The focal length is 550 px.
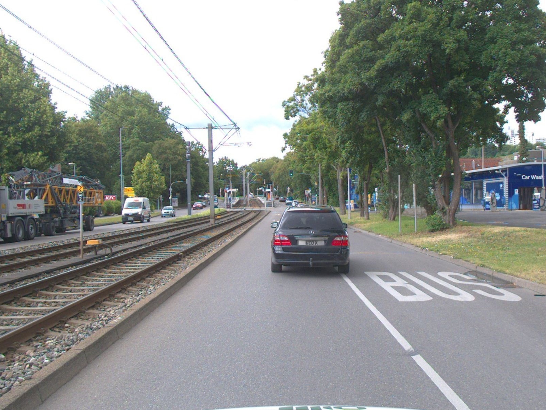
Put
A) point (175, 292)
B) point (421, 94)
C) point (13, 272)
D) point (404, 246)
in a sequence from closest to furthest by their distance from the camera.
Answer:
point (175, 292)
point (13, 272)
point (404, 246)
point (421, 94)

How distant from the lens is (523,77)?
19.5 metres

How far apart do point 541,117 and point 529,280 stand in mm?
13906

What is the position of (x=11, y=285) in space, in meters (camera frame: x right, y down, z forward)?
(-4.87, 1.43, 10.45)

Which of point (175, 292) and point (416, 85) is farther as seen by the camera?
point (416, 85)

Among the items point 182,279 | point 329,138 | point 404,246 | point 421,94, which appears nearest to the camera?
point 182,279

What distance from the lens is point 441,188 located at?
22642 millimetres

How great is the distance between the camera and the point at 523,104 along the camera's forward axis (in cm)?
2214

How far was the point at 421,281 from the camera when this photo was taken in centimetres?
1130

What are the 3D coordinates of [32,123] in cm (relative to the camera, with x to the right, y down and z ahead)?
(-1470, -473, 3434)

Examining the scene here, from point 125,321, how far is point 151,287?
9.93ft

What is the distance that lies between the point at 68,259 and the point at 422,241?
12145mm

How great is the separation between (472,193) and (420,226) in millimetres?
36662

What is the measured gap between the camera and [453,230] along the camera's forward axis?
22055 mm

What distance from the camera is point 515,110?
74.4 feet

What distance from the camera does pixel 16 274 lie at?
12274 mm

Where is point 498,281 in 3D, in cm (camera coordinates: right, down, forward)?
(453, 147, 1093)

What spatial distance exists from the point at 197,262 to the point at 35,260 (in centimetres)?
577

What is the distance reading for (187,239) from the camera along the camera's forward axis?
80.6ft

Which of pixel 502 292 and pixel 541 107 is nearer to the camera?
pixel 502 292

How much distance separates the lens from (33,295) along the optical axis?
9540 millimetres

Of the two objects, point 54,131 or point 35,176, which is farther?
point 54,131

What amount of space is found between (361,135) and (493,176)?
74.8 ft
